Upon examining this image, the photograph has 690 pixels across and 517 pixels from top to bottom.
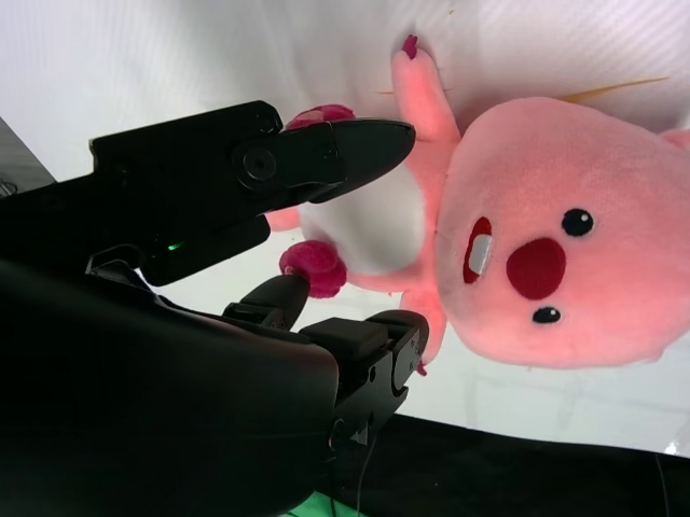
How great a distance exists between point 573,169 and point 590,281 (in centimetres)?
3.9

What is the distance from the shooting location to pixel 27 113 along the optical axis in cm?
31.9

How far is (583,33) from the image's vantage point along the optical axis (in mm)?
176

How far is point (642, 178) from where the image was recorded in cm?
13.8

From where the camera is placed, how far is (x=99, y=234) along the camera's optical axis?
0.07 meters

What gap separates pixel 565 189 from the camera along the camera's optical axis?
0.472ft

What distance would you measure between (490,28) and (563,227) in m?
0.10

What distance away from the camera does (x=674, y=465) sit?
664 mm

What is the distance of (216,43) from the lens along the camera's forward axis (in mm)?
230

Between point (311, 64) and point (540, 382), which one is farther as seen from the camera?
point (540, 382)

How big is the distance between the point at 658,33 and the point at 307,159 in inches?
6.64

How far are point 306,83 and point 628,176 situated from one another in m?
0.16

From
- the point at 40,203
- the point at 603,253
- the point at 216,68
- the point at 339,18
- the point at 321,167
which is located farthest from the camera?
the point at 216,68

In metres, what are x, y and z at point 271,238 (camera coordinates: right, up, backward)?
(-0.061, 0.018, -0.338)

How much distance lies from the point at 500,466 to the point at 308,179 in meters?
0.80

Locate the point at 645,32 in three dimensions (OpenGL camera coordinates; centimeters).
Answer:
(11.9, 9.2, -16.9)

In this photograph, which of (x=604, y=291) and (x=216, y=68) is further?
(x=216, y=68)

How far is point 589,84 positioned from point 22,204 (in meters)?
0.21

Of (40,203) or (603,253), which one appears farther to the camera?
(603,253)

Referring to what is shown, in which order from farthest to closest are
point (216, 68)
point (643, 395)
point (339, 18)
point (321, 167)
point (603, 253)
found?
point (643, 395), point (216, 68), point (339, 18), point (603, 253), point (321, 167)

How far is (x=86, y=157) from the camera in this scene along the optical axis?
0.34 metres

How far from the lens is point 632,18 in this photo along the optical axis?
0.17 metres

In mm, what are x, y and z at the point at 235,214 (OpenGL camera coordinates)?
(-22, 9, -82)
